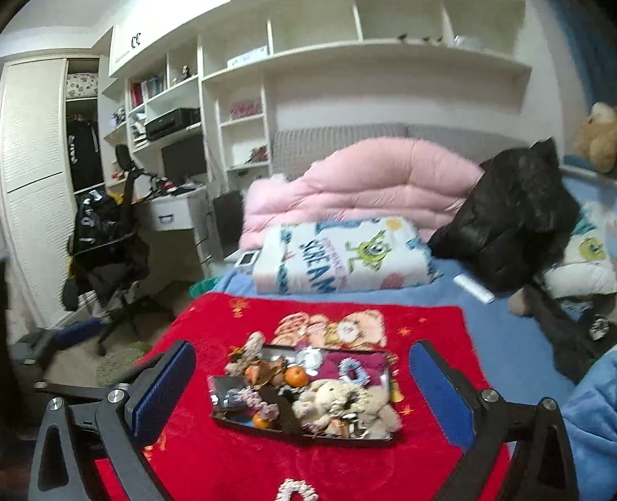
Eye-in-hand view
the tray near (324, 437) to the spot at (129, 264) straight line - 1280 mm
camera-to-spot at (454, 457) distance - 259 mm
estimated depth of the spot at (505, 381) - 383 mm
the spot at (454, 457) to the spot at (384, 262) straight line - 620 mm
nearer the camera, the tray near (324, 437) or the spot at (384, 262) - The tray near (324, 437)
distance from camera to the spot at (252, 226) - 1241 mm
